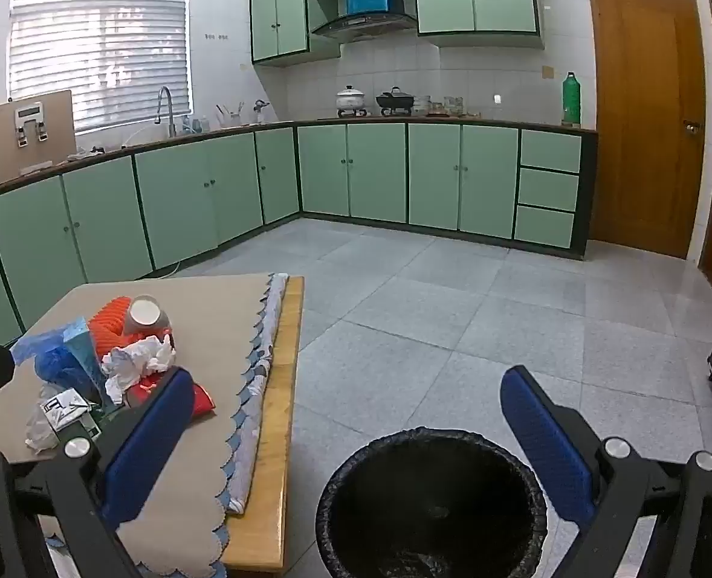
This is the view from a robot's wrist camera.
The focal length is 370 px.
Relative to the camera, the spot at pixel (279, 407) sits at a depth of 1.3 feet.
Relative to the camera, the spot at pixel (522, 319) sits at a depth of 4.7 feet.
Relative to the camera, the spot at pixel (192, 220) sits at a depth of 6.7 feet.
